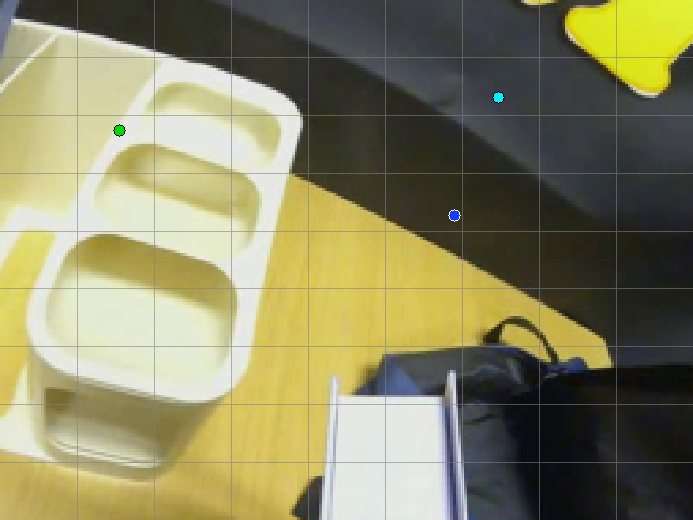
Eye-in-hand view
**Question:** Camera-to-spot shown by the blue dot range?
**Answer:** It's 63.3 centimetres away.

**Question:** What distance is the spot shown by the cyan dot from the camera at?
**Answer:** 52.3 centimetres or so.

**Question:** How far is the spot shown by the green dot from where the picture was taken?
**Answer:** It's 26.3 centimetres away.

